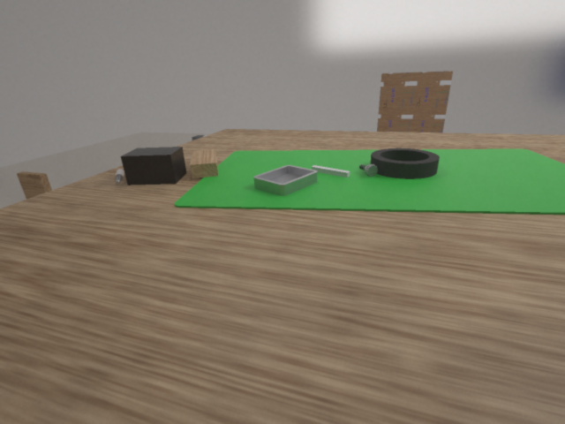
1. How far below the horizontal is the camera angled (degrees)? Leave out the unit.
24
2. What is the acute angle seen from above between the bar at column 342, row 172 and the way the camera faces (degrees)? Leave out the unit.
50
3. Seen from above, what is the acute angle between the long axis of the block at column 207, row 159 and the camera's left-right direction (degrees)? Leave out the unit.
78
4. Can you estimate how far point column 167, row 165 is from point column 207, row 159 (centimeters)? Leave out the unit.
7
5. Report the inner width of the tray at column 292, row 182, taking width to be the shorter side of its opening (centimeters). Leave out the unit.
5
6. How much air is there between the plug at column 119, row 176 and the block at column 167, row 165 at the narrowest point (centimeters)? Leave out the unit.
1
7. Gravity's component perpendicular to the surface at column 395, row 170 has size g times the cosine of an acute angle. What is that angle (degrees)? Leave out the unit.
90
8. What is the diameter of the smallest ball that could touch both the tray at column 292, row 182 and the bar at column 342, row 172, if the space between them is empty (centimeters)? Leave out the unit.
4
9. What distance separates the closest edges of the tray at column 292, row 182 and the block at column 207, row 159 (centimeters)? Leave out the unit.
9
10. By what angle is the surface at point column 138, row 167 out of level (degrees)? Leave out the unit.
90
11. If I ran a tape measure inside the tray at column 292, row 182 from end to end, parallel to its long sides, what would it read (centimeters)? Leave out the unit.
7
